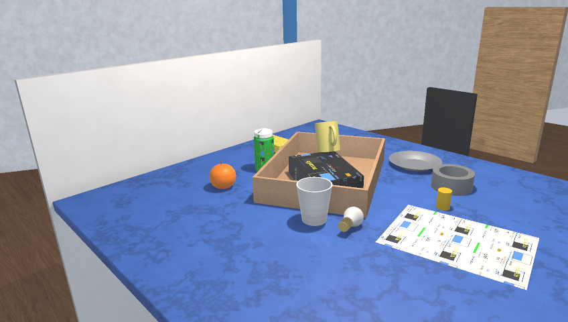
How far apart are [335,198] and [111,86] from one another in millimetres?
707

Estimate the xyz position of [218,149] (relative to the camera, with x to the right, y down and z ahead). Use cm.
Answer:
(-23.8, -4.0, 150.9)

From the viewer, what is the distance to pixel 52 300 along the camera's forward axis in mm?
2178

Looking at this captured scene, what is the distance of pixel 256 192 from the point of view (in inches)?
43.61

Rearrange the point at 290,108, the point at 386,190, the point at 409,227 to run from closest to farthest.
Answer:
the point at 409,227 → the point at 386,190 → the point at 290,108

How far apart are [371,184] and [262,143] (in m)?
0.36

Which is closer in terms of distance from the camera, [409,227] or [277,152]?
[409,227]

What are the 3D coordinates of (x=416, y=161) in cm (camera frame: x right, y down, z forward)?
(42.8, 0.1, 135.4)

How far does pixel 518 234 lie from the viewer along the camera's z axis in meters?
0.94

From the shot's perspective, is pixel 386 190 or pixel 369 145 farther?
pixel 369 145

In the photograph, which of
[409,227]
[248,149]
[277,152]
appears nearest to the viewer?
[409,227]

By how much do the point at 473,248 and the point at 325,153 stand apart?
0.52 meters

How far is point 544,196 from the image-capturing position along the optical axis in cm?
111.0

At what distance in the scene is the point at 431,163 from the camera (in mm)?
1329

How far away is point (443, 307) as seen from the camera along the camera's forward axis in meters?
0.73

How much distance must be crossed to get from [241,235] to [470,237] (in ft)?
1.70

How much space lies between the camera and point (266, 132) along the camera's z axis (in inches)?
49.77

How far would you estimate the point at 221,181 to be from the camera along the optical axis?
46.06 inches

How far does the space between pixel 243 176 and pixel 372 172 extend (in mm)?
405

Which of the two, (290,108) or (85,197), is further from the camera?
(290,108)

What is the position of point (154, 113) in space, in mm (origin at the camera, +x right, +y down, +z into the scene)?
(-403, -147, 1303)

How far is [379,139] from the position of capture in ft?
4.44

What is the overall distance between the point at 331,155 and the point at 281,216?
306 millimetres
